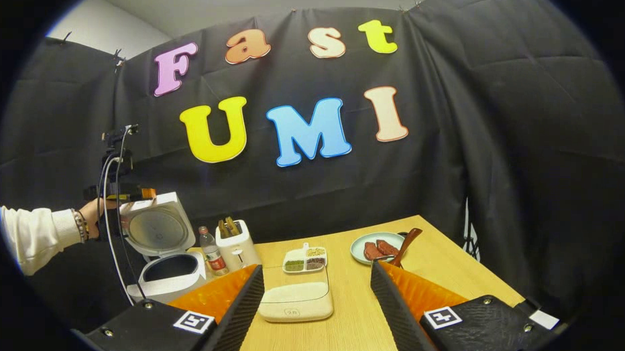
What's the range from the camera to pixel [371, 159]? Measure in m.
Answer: 0.94 metres
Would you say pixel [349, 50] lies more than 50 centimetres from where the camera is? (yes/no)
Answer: yes
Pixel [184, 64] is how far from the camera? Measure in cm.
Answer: 76 centimetres
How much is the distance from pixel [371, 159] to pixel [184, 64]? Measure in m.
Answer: 1.04 metres
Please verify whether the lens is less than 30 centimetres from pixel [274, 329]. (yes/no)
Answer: no
